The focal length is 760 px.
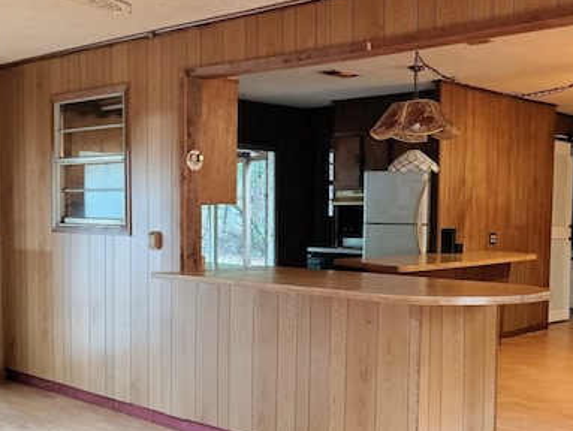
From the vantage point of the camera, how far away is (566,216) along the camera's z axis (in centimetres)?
860

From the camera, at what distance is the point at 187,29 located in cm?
496

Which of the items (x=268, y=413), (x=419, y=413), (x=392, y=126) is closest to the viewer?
(x=419, y=413)

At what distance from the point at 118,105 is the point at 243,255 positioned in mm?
3525

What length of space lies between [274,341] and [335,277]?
0.51 m

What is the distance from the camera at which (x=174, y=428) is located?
4980 mm

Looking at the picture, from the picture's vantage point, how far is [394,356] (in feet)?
12.3

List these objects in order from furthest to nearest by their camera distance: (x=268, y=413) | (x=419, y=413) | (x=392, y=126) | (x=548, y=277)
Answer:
(x=548, y=277)
(x=392, y=126)
(x=268, y=413)
(x=419, y=413)

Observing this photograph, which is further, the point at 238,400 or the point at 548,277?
the point at 548,277

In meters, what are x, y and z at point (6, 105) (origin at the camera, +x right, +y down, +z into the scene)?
(-2.27, -0.88, 6.45)

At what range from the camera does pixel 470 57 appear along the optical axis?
5704 millimetres

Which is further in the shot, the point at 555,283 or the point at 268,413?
the point at 555,283

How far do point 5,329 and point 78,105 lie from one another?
2065mm

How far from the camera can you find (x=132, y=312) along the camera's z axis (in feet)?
17.5

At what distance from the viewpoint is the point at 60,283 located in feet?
19.5

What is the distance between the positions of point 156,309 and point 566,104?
514cm

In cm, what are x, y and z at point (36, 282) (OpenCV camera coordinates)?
(-199, 54, 619)

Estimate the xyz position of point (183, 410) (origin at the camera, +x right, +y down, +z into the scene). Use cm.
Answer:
(-67, 127, 491)

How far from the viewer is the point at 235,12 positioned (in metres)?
4.55

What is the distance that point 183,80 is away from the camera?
4.99m

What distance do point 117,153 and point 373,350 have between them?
102 inches

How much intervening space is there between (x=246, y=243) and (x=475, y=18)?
560cm

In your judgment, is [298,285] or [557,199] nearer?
[298,285]
